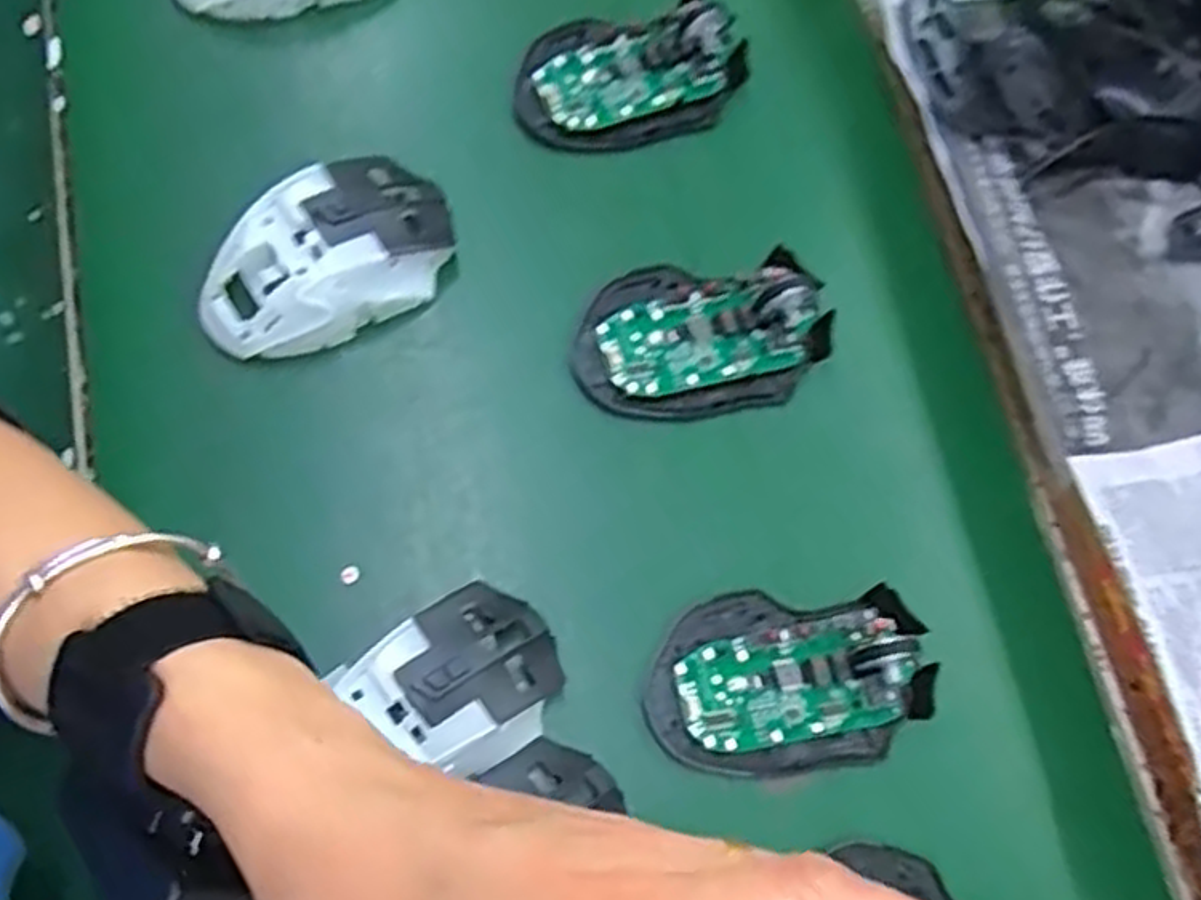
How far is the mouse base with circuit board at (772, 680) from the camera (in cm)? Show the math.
Edges: (644, 691), (937, 675)
Real size ≈ 11.9 cm
Size in pixels = √((937 - 644)² + (691 - 675)²) = 293 px
Focal length ≈ 1000 px
Distance from the camera = focal length × real size / size in pixels = 1000 × 11.9 / 293 = 40.6 cm
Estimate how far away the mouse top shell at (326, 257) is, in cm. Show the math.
Edges: (198, 315), (445, 198)
Real size ≈ 12.1 cm
Size in pixels = √((445 - 198)² + (315 - 198)²) = 273 px
Distance from the camera = focal length × real size / size in pixels = 1000 × 12.1 / 273 = 44.3 cm
